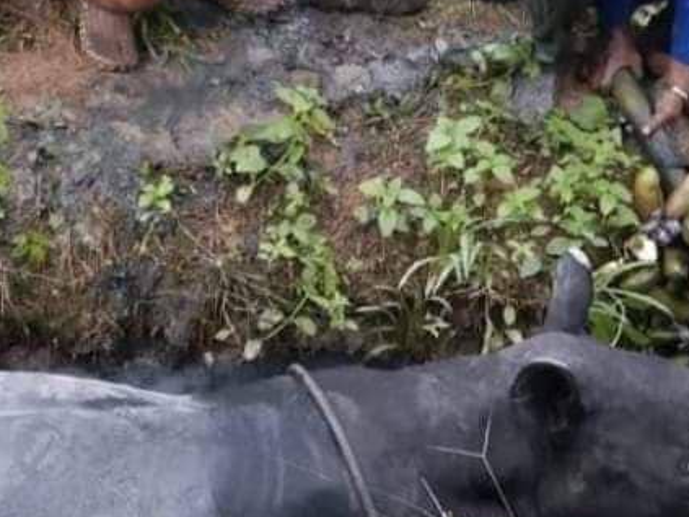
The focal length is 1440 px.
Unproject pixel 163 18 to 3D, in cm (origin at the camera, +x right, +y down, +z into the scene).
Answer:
(-63, -84, 500)

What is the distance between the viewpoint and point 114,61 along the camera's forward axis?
4.87 m

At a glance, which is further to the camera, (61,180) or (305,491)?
(61,180)

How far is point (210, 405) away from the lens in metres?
4.14

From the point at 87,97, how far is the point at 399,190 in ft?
3.63

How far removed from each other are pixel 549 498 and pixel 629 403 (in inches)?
13.6

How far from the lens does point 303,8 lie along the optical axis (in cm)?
520

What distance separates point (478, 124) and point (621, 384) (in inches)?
43.3

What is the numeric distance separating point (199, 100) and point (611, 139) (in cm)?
138

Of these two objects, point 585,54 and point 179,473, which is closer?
point 179,473

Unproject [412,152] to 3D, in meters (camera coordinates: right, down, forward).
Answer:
(0.23, -0.35, 4.78)

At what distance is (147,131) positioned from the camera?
15.6 ft

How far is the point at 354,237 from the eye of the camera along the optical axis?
464cm

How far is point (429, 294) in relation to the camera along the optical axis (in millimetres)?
4590

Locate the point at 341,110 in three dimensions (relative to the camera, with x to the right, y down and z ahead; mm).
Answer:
(-12, -503, 4870)

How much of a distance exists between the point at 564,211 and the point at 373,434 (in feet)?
3.63

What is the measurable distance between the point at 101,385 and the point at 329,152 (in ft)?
3.70

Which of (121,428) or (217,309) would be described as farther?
(217,309)

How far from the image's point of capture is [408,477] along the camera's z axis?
3.98 meters

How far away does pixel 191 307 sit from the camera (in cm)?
461

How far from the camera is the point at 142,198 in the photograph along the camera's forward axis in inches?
181
